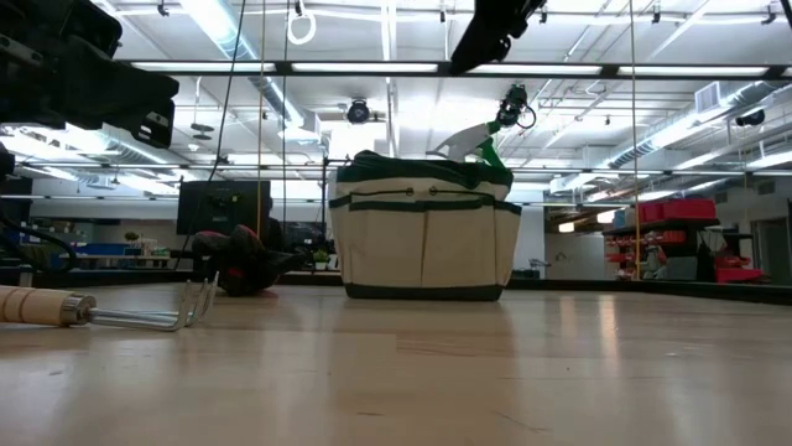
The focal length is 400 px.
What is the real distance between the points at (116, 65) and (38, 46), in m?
0.07
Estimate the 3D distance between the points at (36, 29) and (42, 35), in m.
0.006
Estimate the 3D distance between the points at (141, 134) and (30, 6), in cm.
14.2
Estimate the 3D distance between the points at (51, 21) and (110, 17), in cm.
5.0
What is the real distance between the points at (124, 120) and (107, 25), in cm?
9.8
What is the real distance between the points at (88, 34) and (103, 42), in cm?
1.5
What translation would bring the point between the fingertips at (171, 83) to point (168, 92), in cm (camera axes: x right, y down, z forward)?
-0.4, 0.7, 0.3
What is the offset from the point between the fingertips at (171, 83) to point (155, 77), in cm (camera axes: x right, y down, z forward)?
-1.0, -0.3, -0.7
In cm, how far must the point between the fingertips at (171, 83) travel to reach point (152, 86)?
1.4
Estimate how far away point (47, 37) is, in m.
0.33
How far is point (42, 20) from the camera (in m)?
0.34
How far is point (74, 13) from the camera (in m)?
0.35
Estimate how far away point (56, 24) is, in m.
0.34
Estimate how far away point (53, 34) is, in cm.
34.1
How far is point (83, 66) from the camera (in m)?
0.33
